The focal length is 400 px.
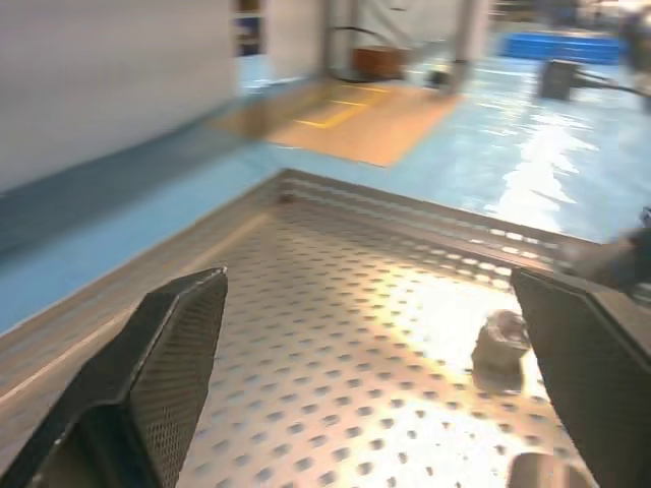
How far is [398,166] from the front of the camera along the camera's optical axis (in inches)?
20.15

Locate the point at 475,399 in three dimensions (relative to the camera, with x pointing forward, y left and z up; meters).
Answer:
(0.240, -0.090, -0.092)

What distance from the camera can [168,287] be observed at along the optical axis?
8.4cm

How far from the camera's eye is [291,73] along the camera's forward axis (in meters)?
0.86

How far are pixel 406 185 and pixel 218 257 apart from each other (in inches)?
9.20

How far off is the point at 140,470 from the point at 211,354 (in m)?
0.03

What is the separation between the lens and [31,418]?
22.7cm

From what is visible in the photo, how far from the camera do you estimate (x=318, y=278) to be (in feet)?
1.08

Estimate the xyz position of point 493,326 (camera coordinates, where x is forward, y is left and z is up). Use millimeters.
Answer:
(250, -106, -51)

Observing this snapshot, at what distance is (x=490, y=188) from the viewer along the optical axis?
0.46 meters

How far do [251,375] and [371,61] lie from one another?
2.633 feet

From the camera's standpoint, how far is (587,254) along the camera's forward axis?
0.997 feet

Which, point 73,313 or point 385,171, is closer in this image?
point 73,313

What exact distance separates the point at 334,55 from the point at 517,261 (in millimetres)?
745

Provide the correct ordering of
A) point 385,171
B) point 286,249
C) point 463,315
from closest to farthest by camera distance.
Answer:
point 463,315
point 286,249
point 385,171

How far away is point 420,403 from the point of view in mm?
237

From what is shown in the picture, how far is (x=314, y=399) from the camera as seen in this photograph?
0.24 m

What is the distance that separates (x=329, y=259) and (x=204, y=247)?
0.11 m

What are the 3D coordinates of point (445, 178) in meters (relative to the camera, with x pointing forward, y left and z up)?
(0.482, -0.144, 0.081)

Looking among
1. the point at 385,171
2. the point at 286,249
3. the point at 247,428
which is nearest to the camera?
the point at 247,428

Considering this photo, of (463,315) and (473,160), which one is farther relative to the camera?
(473,160)

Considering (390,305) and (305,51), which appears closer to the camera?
(390,305)

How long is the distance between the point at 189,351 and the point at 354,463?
6.57 inches
